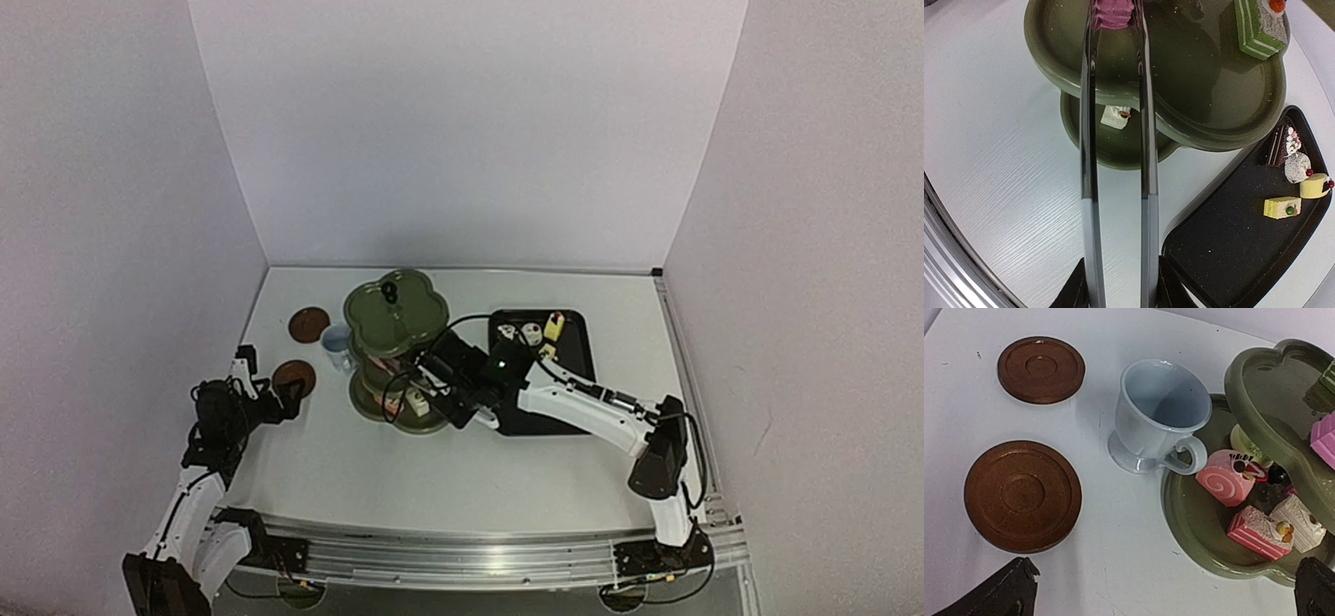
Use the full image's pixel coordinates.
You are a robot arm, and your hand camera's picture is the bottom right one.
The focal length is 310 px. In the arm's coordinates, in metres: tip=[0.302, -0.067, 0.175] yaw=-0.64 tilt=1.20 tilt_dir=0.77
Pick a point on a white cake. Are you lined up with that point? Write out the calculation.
White cake: at (1298, 521)
Going straight down, the gripper lands at: (1088, 613)
Gap right in the picture ≈ 0.213 m
Gap up in the picture ≈ 0.100 m
Picture right, in the arm's axes = (cos(yaw), sin(yaw)) = (cos(-0.64), sin(-0.64)) = (0.802, -0.597)
Picture up, in the arm's axes = (-sin(yaw), cos(yaw)) = (0.597, 0.802)
Move = gap right × picture right + gap up × picture up = 0.213 × (0.802, -0.597) + 0.100 × (0.597, 0.802) = (0.231, -0.047) m
New position = tip + move = (0.302, -0.067) + (0.231, -0.047) = (0.533, -0.114) m
Distance to move = √(0.231² + (-0.047)²) = 0.236 m
Lined up (within 0.02 m)? 0.236 ≥ 0.02, so no
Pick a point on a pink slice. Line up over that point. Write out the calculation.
Pink slice: at (1259, 531)
Going straight down, the gripper lands at: (1088, 613)
Gap right in the picture ≈ 0.155 m
Gap up in the picture ≈ 0.084 m
Picture right, in the arm's axes = (cos(yaw), sin(yaw)) = (cos(-0.64), sin(-0.64)) = (0.802, -0.597)
Picture up, in the arm's axes = (-sin(yaw), cos(yaw)) = (0.597, 0.802)
Move = gap right × picture right + gap up × picture up = 0.155 × (0.802, -0.597) + 0.084 × (0.597, 0.802) = (0.174, -0.025) m
New position = tip + move = (0.302, -0.067) + (0.174, -0.025) = (0.476, -0.092) m
Distance to move = √(0.174² + (-0.025)²) = 0.176 m
Lined up to begin with (within 0.02 m)? 0.176 ≥ 0.02, so no
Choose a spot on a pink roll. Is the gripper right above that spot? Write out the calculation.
Pink roll: at (1226, 477)
Going straight down, the gripper lands at: (1088, 613)
Gap right in the picture ≈ 0.118 m
Gap up in the picture ≈ 0.139 m
Picture right, in the arm's axes = (cos(yaw), sin(yaw)) = (cos(-0.64), sin(-0.64)) = (0.802, -0.597)
Picture up, in the arm's axes = (-sin(yaw), cos(yaw)) = (0.597, 0.802)
Move = gap right × picture right + gap up × picture up = 0.118 × (0.802, -0.597) + 0.139 × (0.597, 0.802) = (0.178, 0.041) m
New position = tip + move = (0.302, -0.067) + (0.178, 0.041) = (0.480, -0.026) m
Distance to move = √(0.178² + 0.041²) = 0.183 m
Lined up (within 0.02 m)? 0.183 ≥ 0.02, so no
